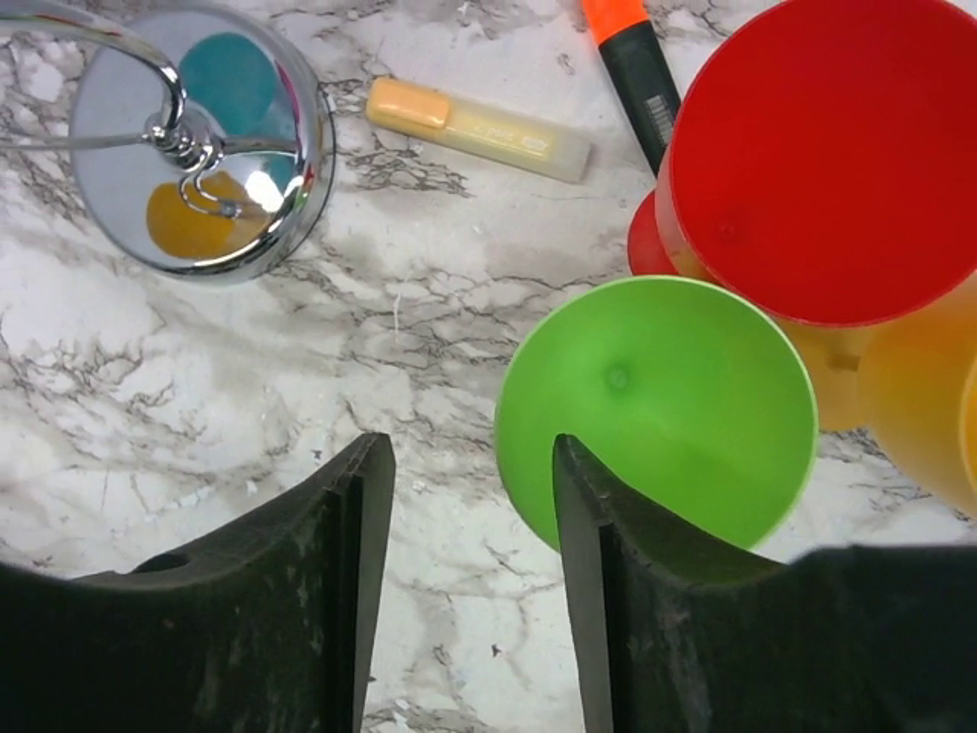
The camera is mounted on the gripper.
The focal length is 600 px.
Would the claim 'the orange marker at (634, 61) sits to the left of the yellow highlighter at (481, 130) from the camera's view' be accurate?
no
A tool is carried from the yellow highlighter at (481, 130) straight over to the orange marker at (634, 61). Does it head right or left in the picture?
right
